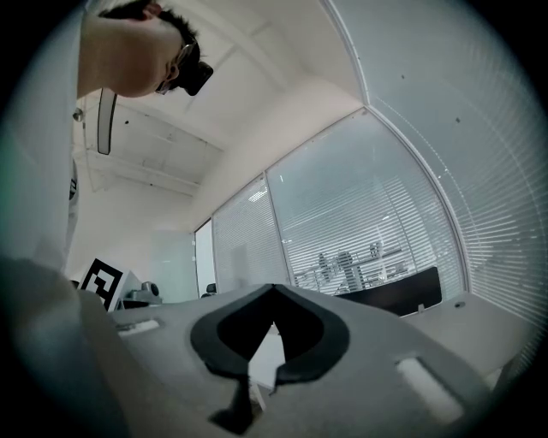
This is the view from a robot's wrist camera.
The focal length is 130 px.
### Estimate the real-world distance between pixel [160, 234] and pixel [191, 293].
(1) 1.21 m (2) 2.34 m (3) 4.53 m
1

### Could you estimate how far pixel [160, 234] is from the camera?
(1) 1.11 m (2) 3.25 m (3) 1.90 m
3

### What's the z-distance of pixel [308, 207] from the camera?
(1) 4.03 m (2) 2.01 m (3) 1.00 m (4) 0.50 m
3

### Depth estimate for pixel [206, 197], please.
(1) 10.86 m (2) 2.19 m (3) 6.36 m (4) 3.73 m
2

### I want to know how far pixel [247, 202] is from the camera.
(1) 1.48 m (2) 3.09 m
1

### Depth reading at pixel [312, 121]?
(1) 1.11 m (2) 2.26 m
1

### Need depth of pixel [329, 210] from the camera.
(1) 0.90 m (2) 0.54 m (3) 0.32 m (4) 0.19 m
1

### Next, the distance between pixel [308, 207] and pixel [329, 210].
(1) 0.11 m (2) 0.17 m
2

